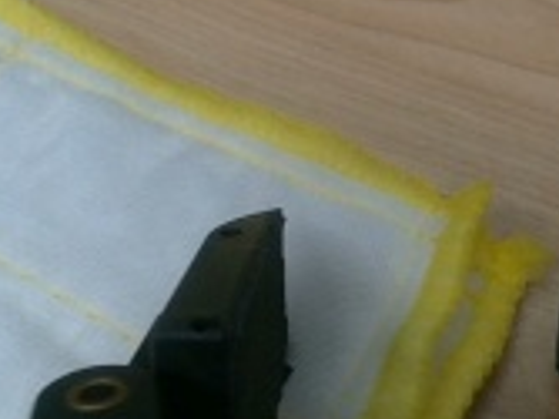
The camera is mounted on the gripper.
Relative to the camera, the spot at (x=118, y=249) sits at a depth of 4.5 inches.
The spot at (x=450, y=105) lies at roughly 5.3 inches from the camera.
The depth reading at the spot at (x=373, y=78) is 5.5 inches.
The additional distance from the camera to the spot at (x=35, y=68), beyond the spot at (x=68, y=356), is 1.7 inches.
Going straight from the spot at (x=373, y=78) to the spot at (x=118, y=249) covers 2.3 inches.
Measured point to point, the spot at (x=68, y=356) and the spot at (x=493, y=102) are 3.4 inches apart.
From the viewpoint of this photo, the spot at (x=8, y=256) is 4.5 inches away.
